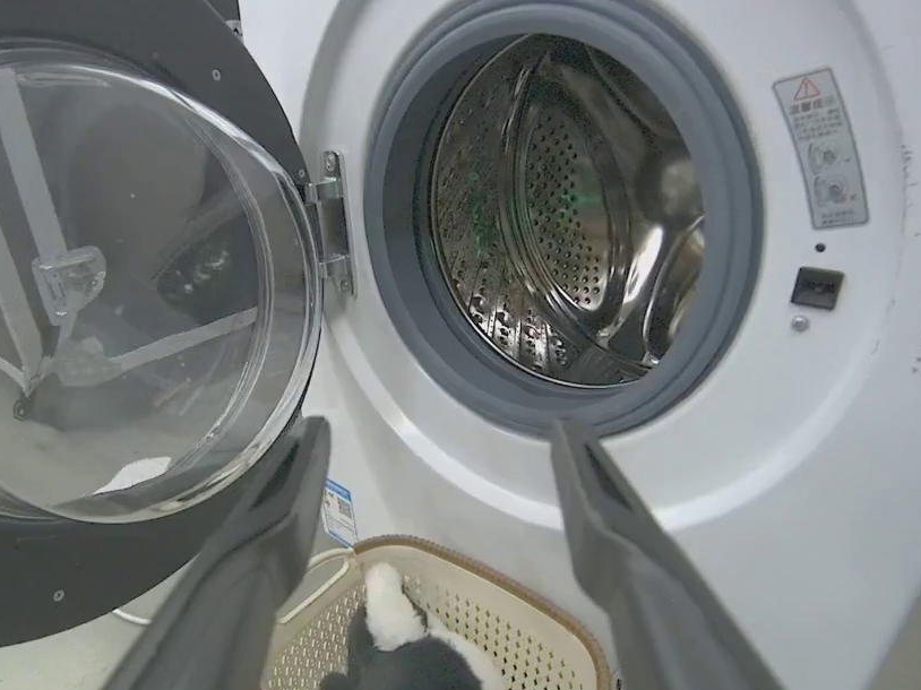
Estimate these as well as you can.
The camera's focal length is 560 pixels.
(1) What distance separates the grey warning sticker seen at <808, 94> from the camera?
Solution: Its depth is about 275 mm.
